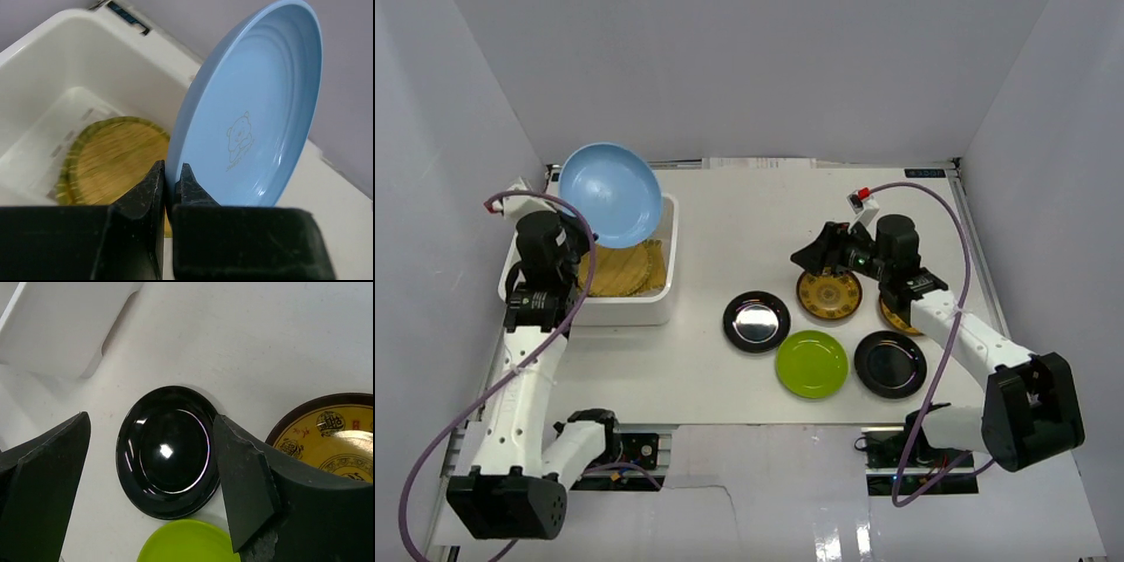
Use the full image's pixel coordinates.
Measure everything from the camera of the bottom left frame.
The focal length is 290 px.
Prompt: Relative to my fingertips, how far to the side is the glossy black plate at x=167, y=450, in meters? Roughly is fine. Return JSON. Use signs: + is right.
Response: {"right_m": 0.01}

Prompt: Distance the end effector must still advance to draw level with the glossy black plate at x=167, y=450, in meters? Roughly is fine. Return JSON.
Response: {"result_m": 0.08}

